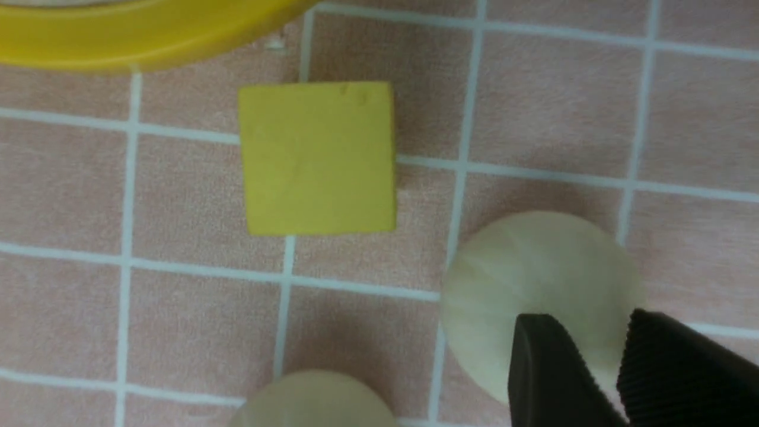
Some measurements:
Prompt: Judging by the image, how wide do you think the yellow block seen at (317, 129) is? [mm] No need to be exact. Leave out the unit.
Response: 31

